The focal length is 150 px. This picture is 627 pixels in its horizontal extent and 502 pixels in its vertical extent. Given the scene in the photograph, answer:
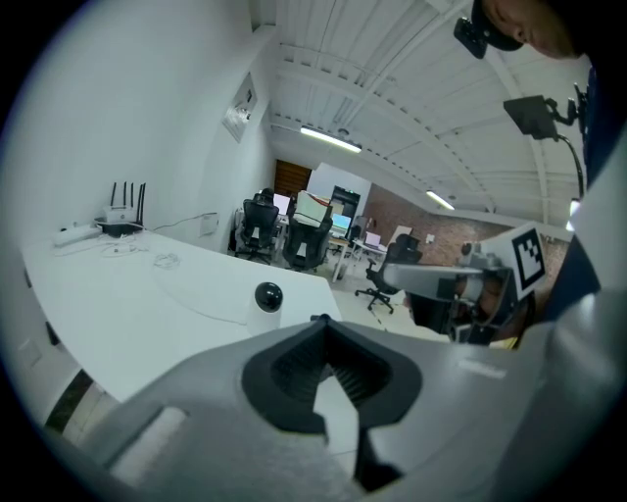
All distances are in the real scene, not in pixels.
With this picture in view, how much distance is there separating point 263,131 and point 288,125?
661mm

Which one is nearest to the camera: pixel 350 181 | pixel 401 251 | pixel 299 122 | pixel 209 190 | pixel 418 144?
pixel 209 190

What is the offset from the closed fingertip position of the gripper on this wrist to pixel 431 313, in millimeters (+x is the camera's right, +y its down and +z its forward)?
(132, 29, 42)

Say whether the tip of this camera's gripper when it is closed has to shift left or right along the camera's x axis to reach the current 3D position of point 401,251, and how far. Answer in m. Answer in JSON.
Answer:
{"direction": "right", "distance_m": 0.977}

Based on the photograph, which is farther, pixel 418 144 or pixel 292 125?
pixel 292 125

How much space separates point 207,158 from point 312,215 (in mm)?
1070

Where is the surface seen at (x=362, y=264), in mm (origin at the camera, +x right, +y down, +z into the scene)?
(1207, 464, 4128)

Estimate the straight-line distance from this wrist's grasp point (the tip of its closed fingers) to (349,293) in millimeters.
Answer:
2247

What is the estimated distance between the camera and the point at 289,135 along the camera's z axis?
9.718 ft

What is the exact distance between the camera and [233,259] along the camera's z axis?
1.868 feet

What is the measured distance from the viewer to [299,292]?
0.496 m

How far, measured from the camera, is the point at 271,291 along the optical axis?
27.1 centimetres

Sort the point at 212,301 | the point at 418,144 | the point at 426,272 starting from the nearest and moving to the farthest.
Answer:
the point at 426,272
the point at 212,301
the point at 418,144

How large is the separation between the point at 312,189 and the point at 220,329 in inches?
224.38

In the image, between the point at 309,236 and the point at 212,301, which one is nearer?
the point at 212,301

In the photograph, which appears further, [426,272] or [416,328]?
[416,328]

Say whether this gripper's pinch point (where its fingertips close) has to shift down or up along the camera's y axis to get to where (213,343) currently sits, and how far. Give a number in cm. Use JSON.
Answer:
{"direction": "down", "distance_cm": 12.4}

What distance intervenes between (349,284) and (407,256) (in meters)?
1.161

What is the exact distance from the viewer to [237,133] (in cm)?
114.3

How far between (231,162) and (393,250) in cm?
211.0

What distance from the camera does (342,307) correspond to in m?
1.804

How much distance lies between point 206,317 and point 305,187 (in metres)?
5.694

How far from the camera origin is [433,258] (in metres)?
4.101

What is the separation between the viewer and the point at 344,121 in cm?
220.5

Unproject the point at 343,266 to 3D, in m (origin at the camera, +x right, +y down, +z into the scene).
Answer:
(0.416, 0.336, 2.698)

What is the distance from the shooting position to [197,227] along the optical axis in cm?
102.7

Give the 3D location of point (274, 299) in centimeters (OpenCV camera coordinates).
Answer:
(-8.9, 9.9, 26.8)
